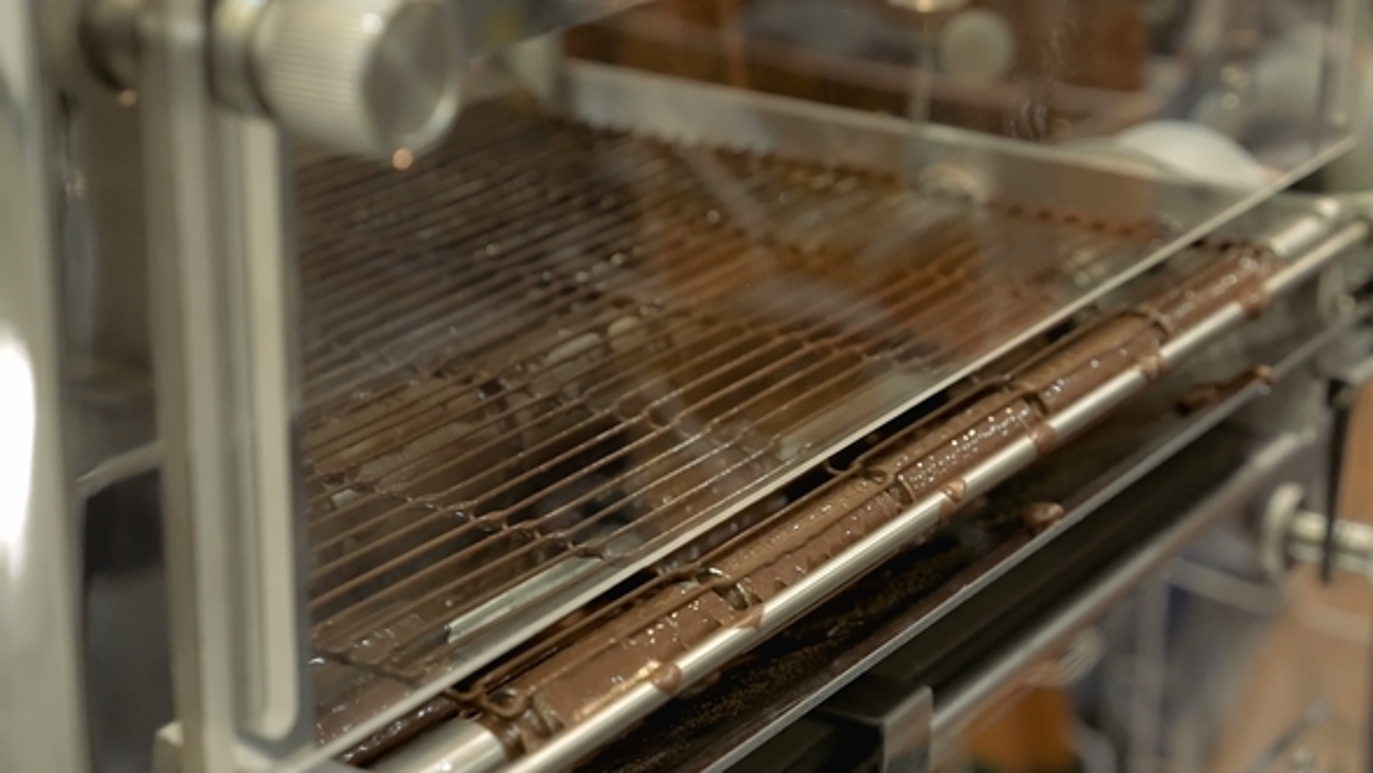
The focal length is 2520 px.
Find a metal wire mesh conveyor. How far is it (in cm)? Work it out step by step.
Location: (613, 355)
Edges: (306, 459), (1150, 229)
Size in the image = √((1150 - 306)² + (459 - 229)²) = 875 px
Actual size ≈ 22.0 cm
Depth = focal length × actual size / size in the image = 2520 × 22.0 / 875 = 63.4 cm
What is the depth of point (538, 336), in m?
0.63
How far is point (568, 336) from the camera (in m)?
0.63
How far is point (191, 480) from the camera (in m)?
0.46
